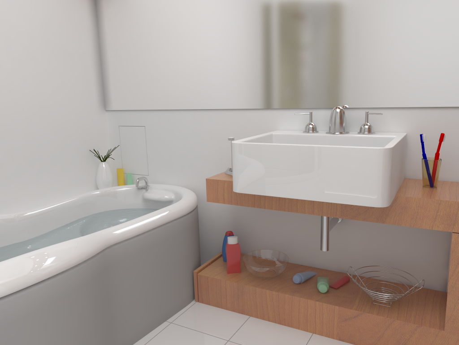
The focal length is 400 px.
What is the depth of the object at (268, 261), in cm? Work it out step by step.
Endpoints: (243, 260), (288, 260)
Actual size ≈ 24.3 cm
Size in the image = 288 - 243 = 45 px
Distance = focal length × actual size / size in the image = 400 × 24.3 / 45 = 216.0 cm
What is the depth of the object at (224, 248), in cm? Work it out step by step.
Endpoints: (230, 230), (223, 260)
Actual size ≈ 18.0 cm
Size in the image = √((230 - 223)² + (260 - 230)²) = 31 px
Distance = focal length × actual size / size in the image = 400 × 18.0 / 31 = 232.3 cm
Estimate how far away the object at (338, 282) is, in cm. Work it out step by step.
Endpoints: (332, 287), (349, 277)
Actual size ≈ 10.3 cm
Size in the image = √((349 - 332)² + (287 - 277)²) = 20 px
Distance = focal length × actual size / size in the image = 400 × 10.3 / 20 = 206.0 cm
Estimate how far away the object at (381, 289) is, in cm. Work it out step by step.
Endpoints: (348, 268), (422, 287)
Actual size ≈ 35.5 cm
Size in the image = √((422 - 348)² + (287 - 268)²) = 76 px
Distance = focal length × actual size / size in the image = 400 × 35.5 / 76 = 186.8 cm
